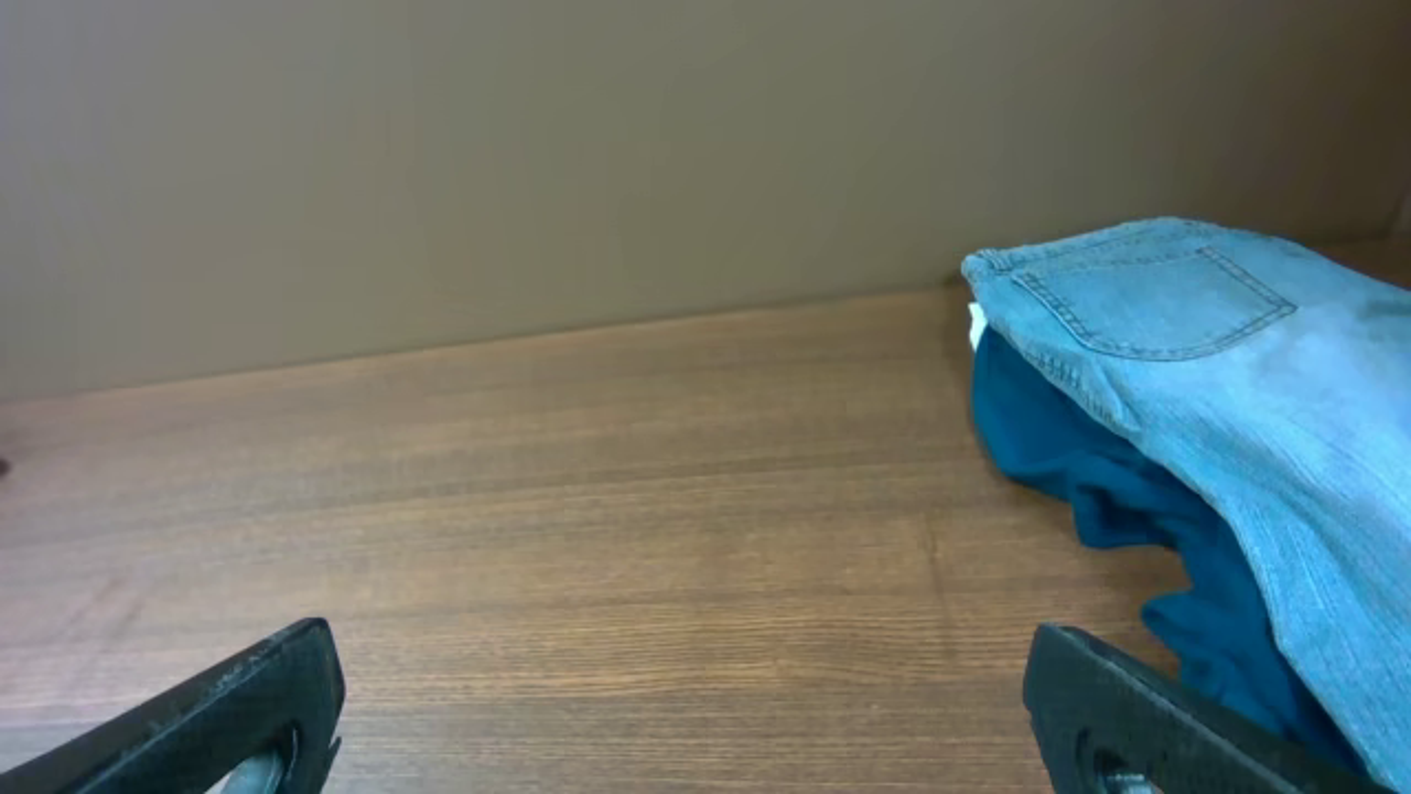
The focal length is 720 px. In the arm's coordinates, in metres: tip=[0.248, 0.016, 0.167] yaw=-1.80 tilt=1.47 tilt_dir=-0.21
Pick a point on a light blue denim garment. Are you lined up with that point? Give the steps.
Light blue denim garment: pixel (1226, 345)
Where the gripper would land if it went straight down: below the image
Error right in the image ≈ 0.267 m
Error up in the image ≈ 0.285 m
Image right, in the arm's axes = (cos(yaw), sin(yaw)) = (cos(-1.80), sin(-1.80)) = (-0.227, -0.974)
Image up, in the arm's axes = (-sin(yaw), cos(yaw)) = (0.974, -0.227)
Move = error right × image right + error up × image up = 0.267 × (-0.227, -0.974) + 0.285 × (0.974, -0.227) = (0.217, -0.325) m
Goal = tip + move = (0.248, 0.016) + (0.217, -0.325) = (0.465, -0.309) m
Distance to move = √(0.217² + (-0.325)²) = 0.391 m
Lined up (within 0.02 m)? 0.391 ≥ 0.02, so no
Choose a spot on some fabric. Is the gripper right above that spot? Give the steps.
Fabric: pixel (1054, 451)
Where the gripper would land if it went straight down: below the image
Error right in the image ≈ 0.164 m
Error up in the image ≈ 0.248 m
Image right, in the arm's axes = (cos(yaw), sin(yaw)) = (cos(-1.80), sin(-1.80)) = (-0.227, -0.974)
Image up, in the arm's axes = (-sin(yaw), cos(yaw)) = (0.974, -0.227)
Move = error right × image right + error up × image up = 0.164 × (-0.227, -0.974) + 0.248 × (0.974, -0.227) = (0.204, -0.216) m
Goal = tip + move = (0.248, 0.016) + (0.204, -0.216) = (0.452, -0.200) m
Distance to move = √(0.204² + (-0.216)²) = 0.297 m
Lined up (within 0.02 m)? 0.297 ≥ 0.02, so no
